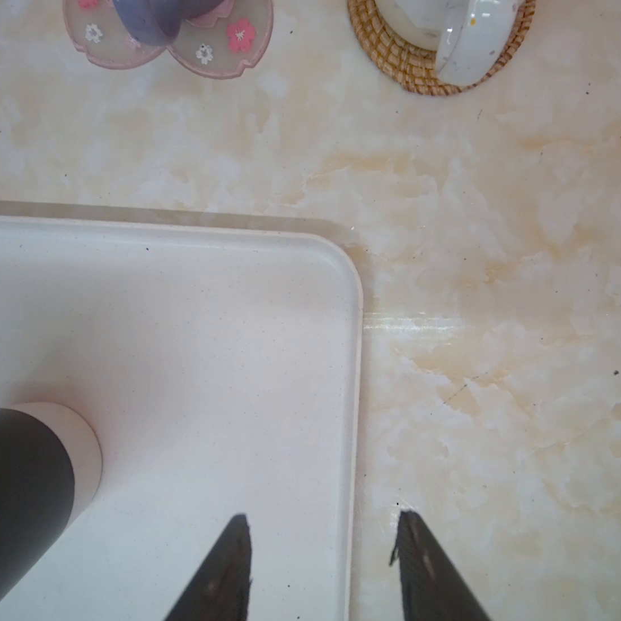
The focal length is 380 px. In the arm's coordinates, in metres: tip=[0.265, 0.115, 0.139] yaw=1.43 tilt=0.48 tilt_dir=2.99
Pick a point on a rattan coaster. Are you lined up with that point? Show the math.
Rattan coaster: pixel (405, 62)
Spot straight below the gripper: (319, 421)
Offset right in the picture ≈ 0.048 m
Offset up in the picture ≈ 0.191 m
Picture right, in the arm's axes = (cos(yaw), sin(yaw)) = (cos(1.43), sin(1.43)) = (0.140, 0.990)
Picture up, in the arm's axes = (-sin(yaw), cos(yaw)) = (-0.990, 0.140)
Move = offset right * picture right + offset up * picture up = 0.048 * (0.140, 0.990) + 0.191 * (-0.990, 0.140) = (-0.182, 0.074) m
New position = tip + move = (0.265, 0.115) + (-0.182, 0.074) = (0.083, 0.189) m
Distance to move = sqrt((-0.182)^2 + 0.074^2) = 0.196 m
Lined up (within 0.02 m)? 0.196 >= 0.02, so no
